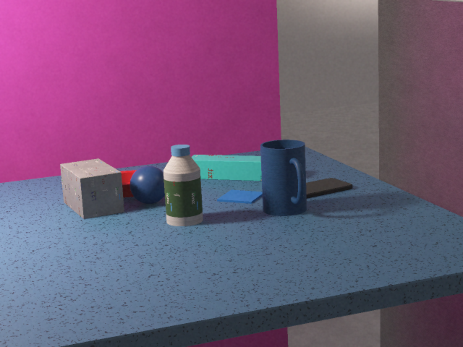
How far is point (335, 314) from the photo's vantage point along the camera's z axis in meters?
1.14

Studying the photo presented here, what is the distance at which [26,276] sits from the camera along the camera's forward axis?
4.109ft

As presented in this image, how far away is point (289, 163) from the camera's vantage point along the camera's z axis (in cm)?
145.5

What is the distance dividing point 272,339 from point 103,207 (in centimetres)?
86.7

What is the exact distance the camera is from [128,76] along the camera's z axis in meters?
1.98

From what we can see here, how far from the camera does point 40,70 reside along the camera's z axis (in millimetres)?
1909

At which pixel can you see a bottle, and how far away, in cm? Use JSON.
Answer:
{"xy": [182, 189], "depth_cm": 143.1}

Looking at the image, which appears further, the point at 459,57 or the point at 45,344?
the point at 459,57

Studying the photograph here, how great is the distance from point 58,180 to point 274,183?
1.700ft

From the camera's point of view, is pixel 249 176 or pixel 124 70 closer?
pixel 249 176

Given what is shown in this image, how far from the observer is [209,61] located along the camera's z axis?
6.669 ft

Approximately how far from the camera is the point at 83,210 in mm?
1506

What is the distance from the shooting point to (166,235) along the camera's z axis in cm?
140.4

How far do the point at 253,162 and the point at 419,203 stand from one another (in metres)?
0.34

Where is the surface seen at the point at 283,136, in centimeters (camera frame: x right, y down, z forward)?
(33.1, -23.0, 569.1)

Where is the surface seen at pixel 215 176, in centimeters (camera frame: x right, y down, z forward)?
(-3.1, 0.6, 172.6)

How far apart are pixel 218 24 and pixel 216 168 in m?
0.44

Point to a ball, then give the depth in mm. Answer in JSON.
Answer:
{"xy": [147, 184], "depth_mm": 1547}

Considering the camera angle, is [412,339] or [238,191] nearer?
[238,191]
